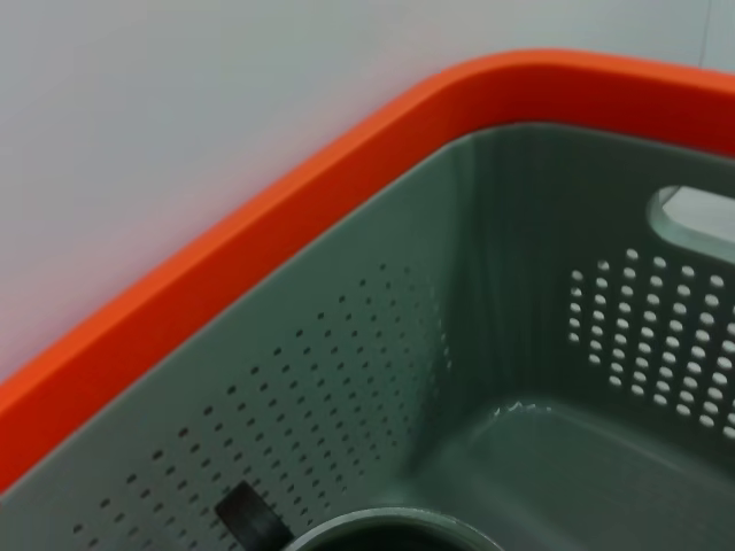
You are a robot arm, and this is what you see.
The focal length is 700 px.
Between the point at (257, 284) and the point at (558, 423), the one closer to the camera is the point at (257, 284).
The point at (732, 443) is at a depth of 290mm.
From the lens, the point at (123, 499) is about 217mm away.
